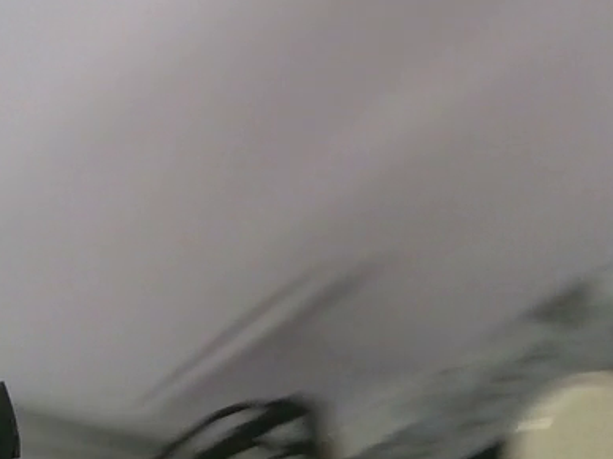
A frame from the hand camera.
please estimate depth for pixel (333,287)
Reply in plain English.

I'd say 19.1 inches.

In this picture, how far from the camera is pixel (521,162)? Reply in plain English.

Looks like 16.3 inches.

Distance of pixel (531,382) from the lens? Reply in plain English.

About 21.0 inches.

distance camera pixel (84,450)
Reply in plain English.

Roughly 22.2 inches from the viewpoint.

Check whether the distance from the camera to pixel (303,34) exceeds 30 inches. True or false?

false

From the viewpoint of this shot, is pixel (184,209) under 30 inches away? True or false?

true

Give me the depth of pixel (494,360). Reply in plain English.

Maybe 22.3 inches.

